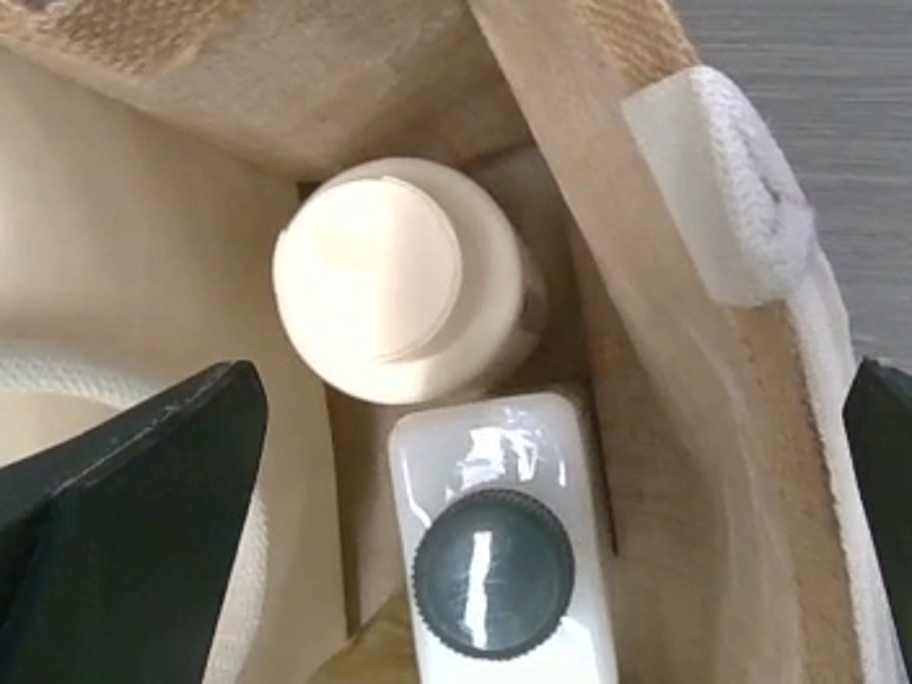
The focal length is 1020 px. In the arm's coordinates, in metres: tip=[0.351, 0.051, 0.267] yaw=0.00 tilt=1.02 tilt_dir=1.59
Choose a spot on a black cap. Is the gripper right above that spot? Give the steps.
Black cap: at (498, 576)
Where the gripper would land: (572, 396)
Offset right in the image ≈ -0.015 m
Offset up in the image ≈ -0.038 m
Image right, in the arm's axes = (cos(yaw), sin(yaw)) = (cos(0.00), sin(0.00)) = (1.000, 0.000)
Image up, in the arm's axes = (-sin(yaw), cos(yaw)) = (0.000, 1.000)
Move = offset right × image right + offset up × image up = -0.015 × (1.000, 0.000) + (-0.038) × (0.000, 1.000) = (-0.015, -0.038) m
New position = tip + move = (0.351, 0.051) + (-0.015, -0.038) = (0.336, 0.013) m
Length of the move = √((-0.015)² + (-0.038)²) = 0.041 m
Lined up (within 0.02 m)? 0.041 ≥ 0.02, so no
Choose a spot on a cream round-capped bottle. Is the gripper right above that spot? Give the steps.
Cream round-capped bottle: at (382, 278)
Where the gripper would land: (572, 396)
Offset right in the image ≈ -0.046 m
Offset up in the image ≈ 0.029 m
Image right, in the arm's axes = (cos(yaw), sin(yaw)) = (cos(0.00), sin(0.00)) = (1.000, 0.000)
Image up, in the arm's axes = (-sin(yaw), cos(yaw)) = (0.000, 1.000)
Move = offset right × image right + offset up × image up = -0.046 × (1.000, 0.000) + 0.029 × (0.000, 1.000) = (-0.046, 0.029) m
New position = tip + move = (0.351, 0.051) + (-0.046, 0.029) = (0.305, 0.080) m
Length of the move = √((-0.046)² + 0.029²) = 0.054 m
Lined up (within 0.02 m)? 0.054 ≥ 0.02, so no
